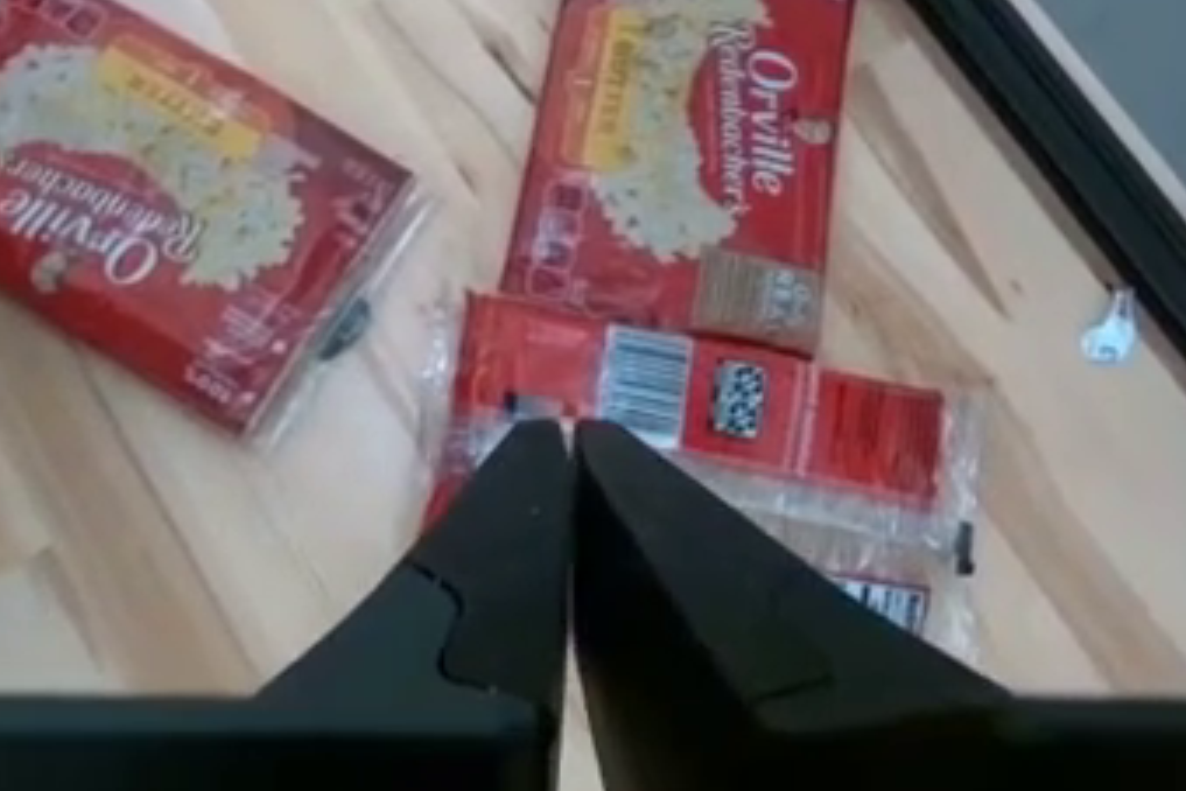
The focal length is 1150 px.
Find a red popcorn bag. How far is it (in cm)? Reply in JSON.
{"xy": [103, 166], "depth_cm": 37.1}
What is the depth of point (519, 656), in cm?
6.3
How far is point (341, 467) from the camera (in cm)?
36.1
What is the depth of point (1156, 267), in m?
0.396
